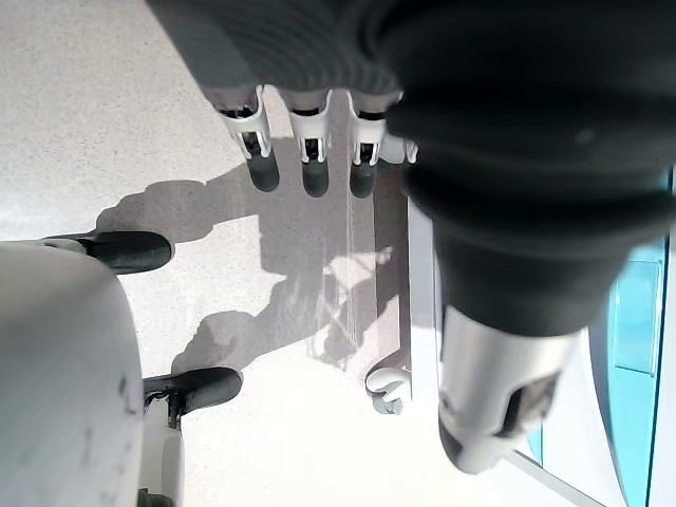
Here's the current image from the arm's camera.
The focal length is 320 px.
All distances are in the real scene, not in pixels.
How distant is point x=15, y=228 from point x=118, y=96? Tell me briefly.
Answer: Just about 10.4 in.
Next: point x=118, y=96 or point x=312, y=355, which is closer to the camera? Answer in a sentence.
Answer: The nearer one is point x=118, y=96.
Depth of point x=161, y=97 from the viewer? Tell me briefly.
Answer: Around 22.2 in.
